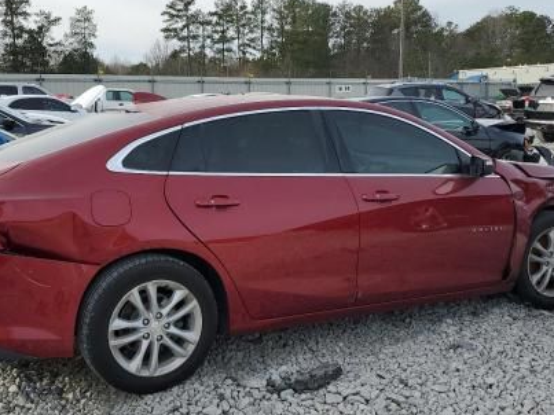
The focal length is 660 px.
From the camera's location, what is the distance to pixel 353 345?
4.00m

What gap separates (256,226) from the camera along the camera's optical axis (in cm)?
344

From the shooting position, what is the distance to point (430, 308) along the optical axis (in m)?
4.65

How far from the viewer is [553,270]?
15.2 feet

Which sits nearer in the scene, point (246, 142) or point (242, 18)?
point (246, 142)

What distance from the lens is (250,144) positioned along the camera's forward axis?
3.62m

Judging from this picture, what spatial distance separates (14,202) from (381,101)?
9.82 metres

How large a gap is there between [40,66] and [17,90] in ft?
104

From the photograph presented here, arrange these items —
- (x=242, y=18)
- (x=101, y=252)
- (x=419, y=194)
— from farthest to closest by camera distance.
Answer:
1. (x=242, y=18)
2. (x=419, y=194)
3. (x=101, y=252)

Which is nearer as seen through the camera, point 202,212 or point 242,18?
point 202,212

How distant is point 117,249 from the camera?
3133 mm

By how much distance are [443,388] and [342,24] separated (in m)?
72.4

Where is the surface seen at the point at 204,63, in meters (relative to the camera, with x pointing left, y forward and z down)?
(7.05, 64.05, -13.85)

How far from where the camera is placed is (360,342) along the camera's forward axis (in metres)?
4.04

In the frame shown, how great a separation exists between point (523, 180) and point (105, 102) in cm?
2095

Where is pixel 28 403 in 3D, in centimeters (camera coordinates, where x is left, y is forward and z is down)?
(125, 325, 98)

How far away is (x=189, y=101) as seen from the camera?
13.0 feet

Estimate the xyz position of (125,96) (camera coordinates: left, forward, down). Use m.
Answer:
(5.83, 25.48, -4.26)

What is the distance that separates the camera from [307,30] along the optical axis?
2697 inches

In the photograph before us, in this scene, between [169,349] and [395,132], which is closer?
[169,349]

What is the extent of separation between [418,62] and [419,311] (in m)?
74.2

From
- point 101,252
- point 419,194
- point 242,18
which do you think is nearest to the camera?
point 101,252

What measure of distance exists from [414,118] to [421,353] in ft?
4.79
